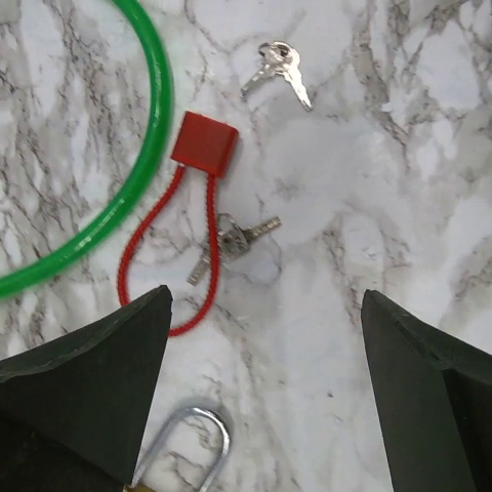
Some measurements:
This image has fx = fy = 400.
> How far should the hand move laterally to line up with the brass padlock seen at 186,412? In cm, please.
left: 5.7 centimeters
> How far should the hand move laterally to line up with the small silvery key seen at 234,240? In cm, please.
left: 2.5 centimeters
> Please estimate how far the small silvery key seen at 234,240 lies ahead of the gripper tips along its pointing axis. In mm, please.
roughly 89 millimeters
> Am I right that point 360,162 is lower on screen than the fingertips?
no
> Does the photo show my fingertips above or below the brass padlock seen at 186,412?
above
